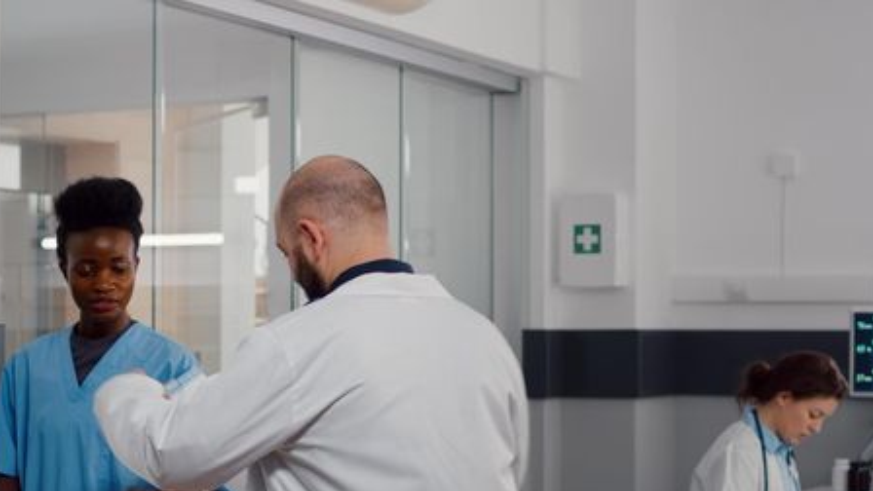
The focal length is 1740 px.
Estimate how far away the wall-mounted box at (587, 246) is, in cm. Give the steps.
Edges: (592, 192), (592, 288)
True size ≈ 37.4 cm
Apparent size = 288 - 192 = 96 px
Depth = focal length × true size / apparent size = 1740 × 37.4 / 96 = 677.9 cm
